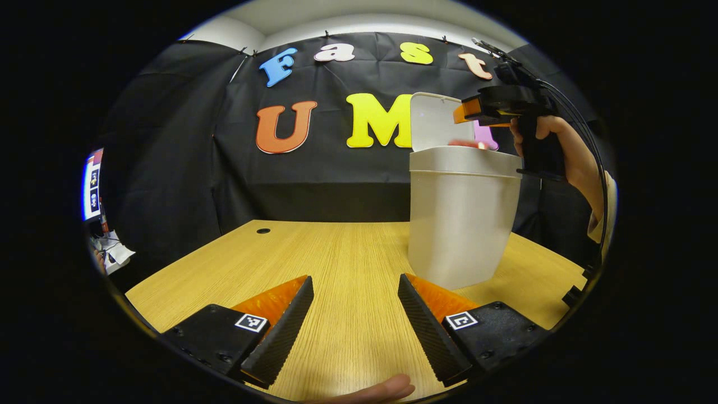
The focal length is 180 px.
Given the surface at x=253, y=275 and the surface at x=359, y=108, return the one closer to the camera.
the surface at x=253, y=275
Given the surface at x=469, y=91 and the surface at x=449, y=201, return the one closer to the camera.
the surface at x=449, y=201
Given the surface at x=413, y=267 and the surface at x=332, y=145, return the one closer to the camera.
the surface at x=413, y=267
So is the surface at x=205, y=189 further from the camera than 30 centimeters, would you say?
yes
